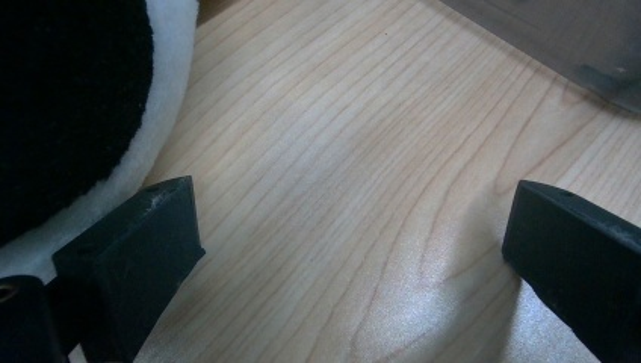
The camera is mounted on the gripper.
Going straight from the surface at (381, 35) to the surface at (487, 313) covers 10.8cm.
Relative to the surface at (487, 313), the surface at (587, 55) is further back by 3.8cm.
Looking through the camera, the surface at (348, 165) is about 10.9cm away.
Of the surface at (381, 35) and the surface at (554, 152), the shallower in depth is the surface at (554, 152).
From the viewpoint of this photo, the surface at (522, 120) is 11.7cm away.
